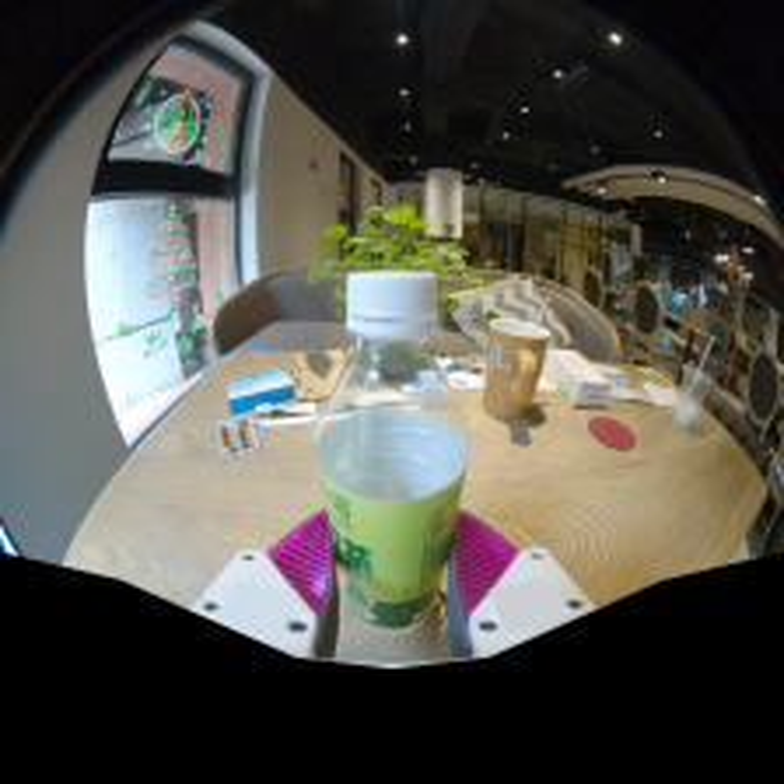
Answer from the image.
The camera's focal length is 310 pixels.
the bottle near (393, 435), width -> Approximately 48 millimeters
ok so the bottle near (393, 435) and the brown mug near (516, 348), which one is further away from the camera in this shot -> The brown mug
